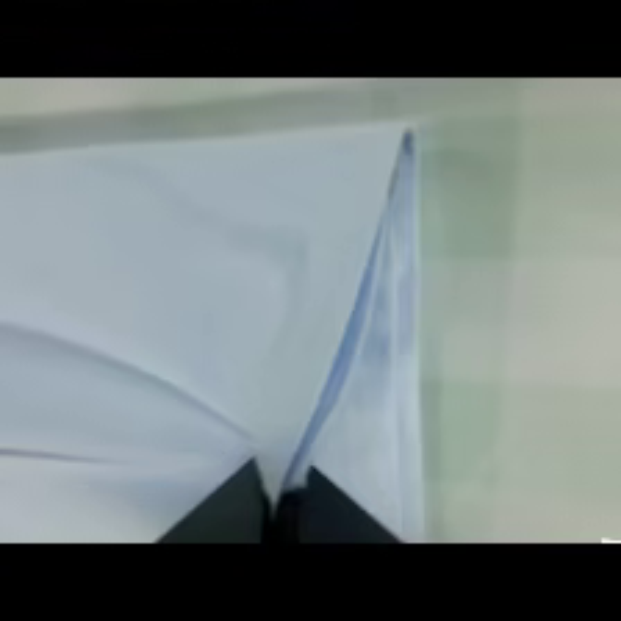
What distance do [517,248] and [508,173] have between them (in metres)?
0.02

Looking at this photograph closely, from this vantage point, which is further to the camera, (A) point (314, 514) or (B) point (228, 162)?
(B) point (228, 162)

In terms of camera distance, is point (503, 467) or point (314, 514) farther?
point (503, 467)

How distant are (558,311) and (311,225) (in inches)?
3.19

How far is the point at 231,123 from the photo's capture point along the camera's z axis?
0.21 m

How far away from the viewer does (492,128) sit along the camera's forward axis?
0.18m

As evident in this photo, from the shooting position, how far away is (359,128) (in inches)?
7.65

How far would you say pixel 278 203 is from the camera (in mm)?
212

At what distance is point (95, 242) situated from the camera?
0.24 meters

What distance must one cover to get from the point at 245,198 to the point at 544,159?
9.3 centimetres

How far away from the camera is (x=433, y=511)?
0.23 metres

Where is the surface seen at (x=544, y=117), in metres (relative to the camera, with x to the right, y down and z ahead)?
(0.075, -0.062, 0.175)

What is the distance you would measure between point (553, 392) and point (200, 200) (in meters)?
0.13

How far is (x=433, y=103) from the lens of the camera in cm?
18.4

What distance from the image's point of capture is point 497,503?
0.732 ft

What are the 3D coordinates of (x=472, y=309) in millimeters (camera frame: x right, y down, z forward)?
(64, -11, 201)

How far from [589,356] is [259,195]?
11.5 cm

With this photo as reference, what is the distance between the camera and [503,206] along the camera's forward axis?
187mm

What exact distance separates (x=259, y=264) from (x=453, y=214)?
2.65 inches

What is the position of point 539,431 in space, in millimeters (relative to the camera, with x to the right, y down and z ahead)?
(88, 28, 207)
